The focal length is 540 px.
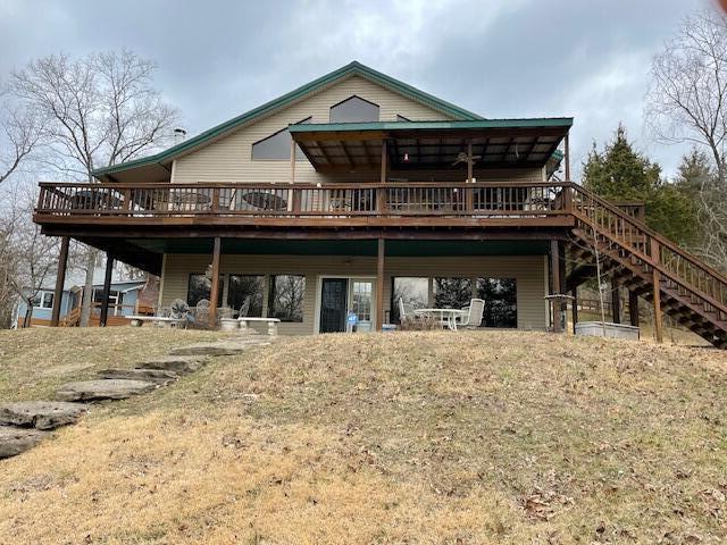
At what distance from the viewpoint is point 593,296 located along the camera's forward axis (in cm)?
3162

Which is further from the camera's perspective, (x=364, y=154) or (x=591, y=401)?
(x=364, y=154)

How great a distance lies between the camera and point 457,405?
6750mm

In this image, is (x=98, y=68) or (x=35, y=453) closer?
(x=35, y=453)

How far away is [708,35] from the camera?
19062mm

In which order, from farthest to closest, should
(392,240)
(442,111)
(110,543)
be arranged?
1. (442,111)
2. (392,240)
3. (110,543)

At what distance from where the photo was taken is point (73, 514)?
15.3 feet

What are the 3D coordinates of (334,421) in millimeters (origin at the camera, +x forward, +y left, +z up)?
(6504, 349, -1800)

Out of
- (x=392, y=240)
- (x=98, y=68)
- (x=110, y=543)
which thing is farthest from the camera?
(x=98, y=68)

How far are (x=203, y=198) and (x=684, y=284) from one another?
1134 cm

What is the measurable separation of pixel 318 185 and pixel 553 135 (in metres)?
5.95

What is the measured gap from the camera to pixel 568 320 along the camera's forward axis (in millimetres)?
12125

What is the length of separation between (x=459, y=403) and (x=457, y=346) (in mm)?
2521

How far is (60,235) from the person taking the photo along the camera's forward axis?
1413cm

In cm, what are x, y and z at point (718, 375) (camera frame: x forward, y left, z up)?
(832, -547, -158)

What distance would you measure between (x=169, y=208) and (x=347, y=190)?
623cm

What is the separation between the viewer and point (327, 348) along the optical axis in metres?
9.64

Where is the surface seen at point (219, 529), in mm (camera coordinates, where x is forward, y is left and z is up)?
(4324, 1151, -2061)

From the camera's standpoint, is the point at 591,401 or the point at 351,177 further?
the point at 351,177

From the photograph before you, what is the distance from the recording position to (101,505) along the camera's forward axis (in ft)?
15.7

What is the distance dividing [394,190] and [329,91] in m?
4.97

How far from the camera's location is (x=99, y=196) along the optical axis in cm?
1402

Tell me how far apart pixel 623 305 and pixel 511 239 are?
1476cm
